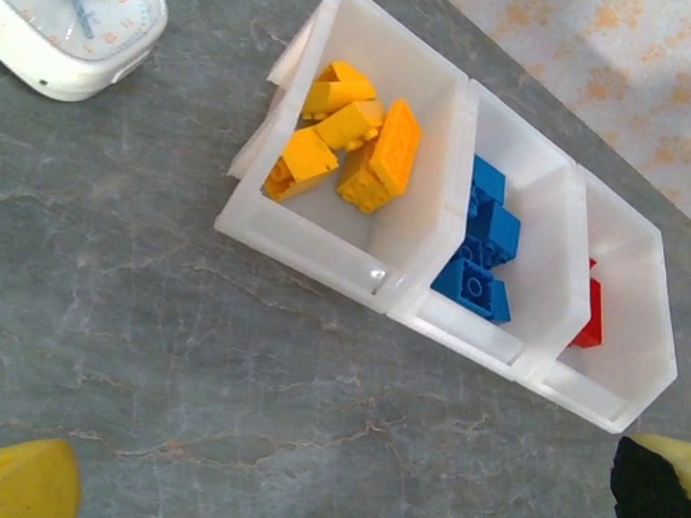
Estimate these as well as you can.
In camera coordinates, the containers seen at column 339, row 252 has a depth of 12.6 inches.
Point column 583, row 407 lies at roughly 16.4 inches from the camera.
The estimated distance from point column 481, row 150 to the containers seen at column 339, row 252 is 7.3 inches.
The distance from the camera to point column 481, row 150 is 17.4 inches.
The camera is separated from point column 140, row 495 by 10.0 inches.
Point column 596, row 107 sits 26.7 inches from the camera.
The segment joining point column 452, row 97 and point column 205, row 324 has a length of 9.0 inches.
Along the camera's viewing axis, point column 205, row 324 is 11.9 inches out.
